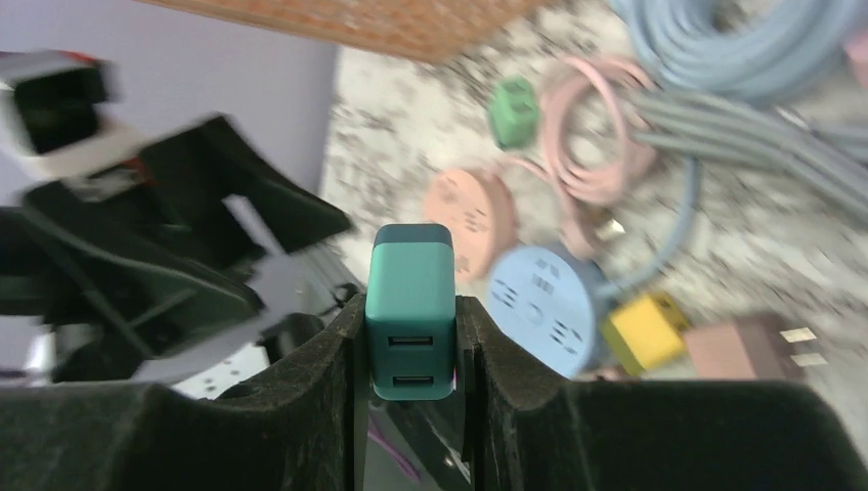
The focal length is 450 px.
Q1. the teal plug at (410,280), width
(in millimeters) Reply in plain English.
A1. The teal plug at (410,280) is roughly 24 millimeters across.

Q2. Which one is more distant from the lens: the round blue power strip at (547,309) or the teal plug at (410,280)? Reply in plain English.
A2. Between the teal plug at (410,280) and the round blue power strip at (547,309), the one that lies farther from the camera is the round blue power strip.

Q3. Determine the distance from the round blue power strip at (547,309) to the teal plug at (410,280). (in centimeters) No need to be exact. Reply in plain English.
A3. The segment joining the round blue power strip at (547,309) and the teal plug at (410,280) has a length of 23 centimeters.

